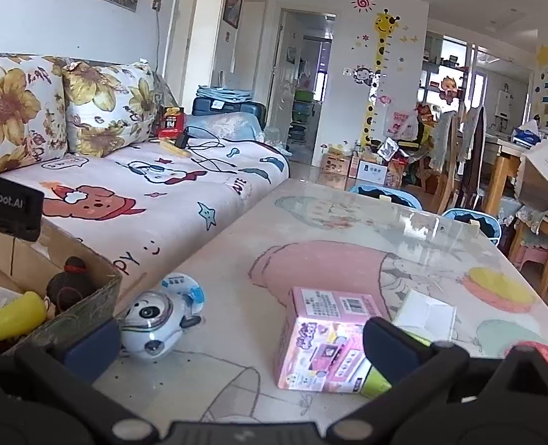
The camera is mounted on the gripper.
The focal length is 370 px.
Between point <172, 123> and point <414, 167>, the one that lies farther from the camera is point <414, 167>.
Measured from the camera, point <156, 68> is 6.3 ft away.
The z-distance from the camera to point <266, 318> is 1.1 ft.
Between point <370, 128> and point <525, 165>, the one lying at greater depth is point <370, 128>.
